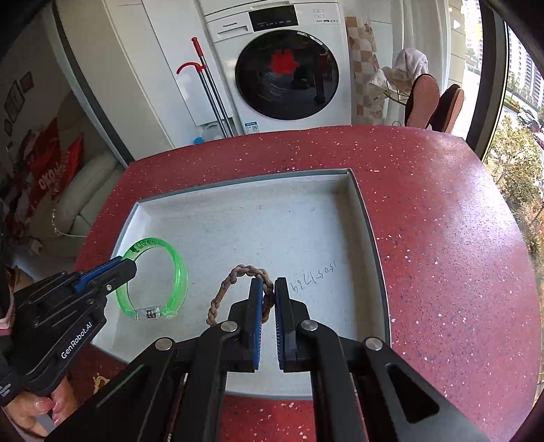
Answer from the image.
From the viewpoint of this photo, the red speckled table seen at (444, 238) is 178mm away.
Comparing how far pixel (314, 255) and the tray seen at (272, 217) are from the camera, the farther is the tray seen at (272, 217).
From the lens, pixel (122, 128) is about 740mm away.
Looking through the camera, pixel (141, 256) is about 240mm away.
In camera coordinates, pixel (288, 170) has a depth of 283mm.
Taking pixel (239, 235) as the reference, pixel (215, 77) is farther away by 619mm.
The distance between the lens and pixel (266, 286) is 118mm.
